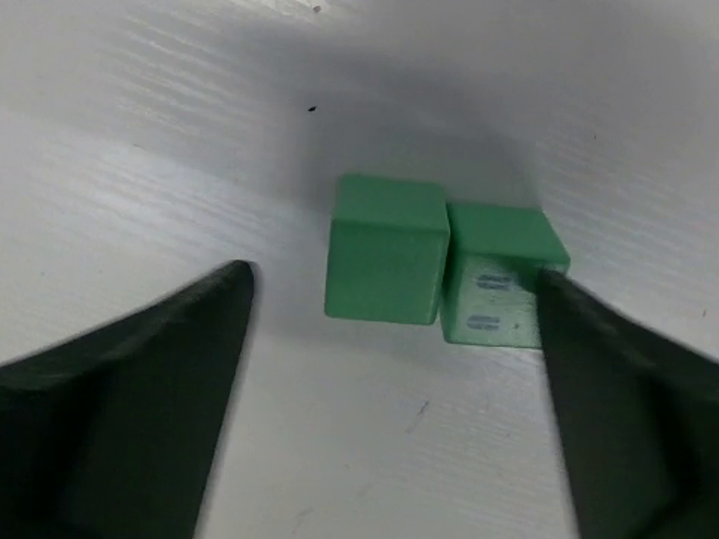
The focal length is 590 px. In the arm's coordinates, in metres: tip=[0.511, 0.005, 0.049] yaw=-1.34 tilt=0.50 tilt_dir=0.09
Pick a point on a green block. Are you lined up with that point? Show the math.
Green block: pixel (391, 222)
Going straight down, the gripper lands at: (391, 278)
Error right in the image ≈ 0.000 m
Error up in the image ≈ 0.014 m
Image right, in the arm's axes = (cos(yaw), sin(yaw)) = (cos(-1.34), sin(-1.34)) = (0.229, -0.973)
Image up, in the arm's axes = (-sin(yaw), cos(yaw)) = (0.973, 0.229)
Move = error right × image right + error up × image up = 0.000 × (0.229, -0.973) + 0.014 × (0.973, 0.229) = (0.014, 0.003) m
New position = tip + move = (0.511, 0.005) + (0.014, 0.003) = (0.525, 0.008) m
Length of the move = √(0.014² + 0.003²) = 0.014 m
Lined up (within 0.02 m)? 0.014 < 0.02, so yes
